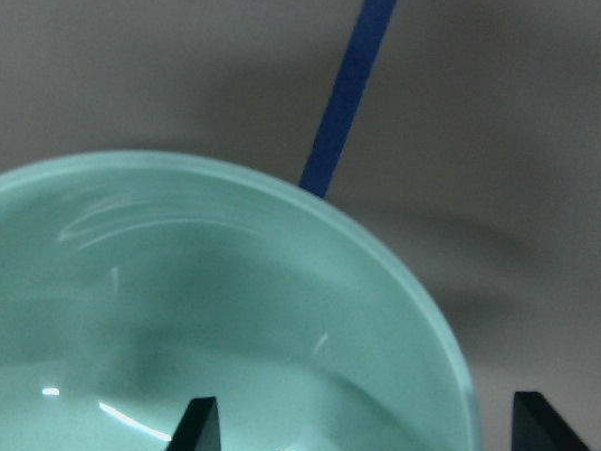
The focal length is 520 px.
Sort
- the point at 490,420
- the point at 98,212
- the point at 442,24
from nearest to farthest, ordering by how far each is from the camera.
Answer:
the point at 98,212 < the point at 442,24 < the point at 490,420

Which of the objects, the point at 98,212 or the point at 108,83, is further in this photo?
the point at 108,83

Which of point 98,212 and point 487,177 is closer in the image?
point 98,212

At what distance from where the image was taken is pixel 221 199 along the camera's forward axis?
163 mm

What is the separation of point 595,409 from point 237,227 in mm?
152

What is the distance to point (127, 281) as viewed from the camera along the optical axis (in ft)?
0.56

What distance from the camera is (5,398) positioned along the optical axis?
16.4 cm

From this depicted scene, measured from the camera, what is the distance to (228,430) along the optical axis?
0.605 feet

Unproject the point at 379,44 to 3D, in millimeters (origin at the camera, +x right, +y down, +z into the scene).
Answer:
(25, -58, 166)

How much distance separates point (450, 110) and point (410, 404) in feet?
0.33

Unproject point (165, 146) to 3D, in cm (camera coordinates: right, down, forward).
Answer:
(-4.5, -2.6, 17.4)

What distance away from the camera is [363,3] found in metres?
0.16

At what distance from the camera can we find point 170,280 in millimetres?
175

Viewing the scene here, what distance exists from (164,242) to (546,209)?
0.13 m

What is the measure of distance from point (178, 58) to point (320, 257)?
79 millimetres

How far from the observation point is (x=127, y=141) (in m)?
0.17

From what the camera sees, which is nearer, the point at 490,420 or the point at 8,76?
the point at 8,76

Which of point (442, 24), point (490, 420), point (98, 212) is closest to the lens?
point (98, 212)

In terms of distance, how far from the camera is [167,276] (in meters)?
0.17

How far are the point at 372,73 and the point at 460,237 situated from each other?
64 mm

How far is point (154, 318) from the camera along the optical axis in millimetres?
177

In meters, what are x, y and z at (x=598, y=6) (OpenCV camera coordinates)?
(0.096, -0.071, 0.162)

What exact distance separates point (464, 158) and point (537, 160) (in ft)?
0.08
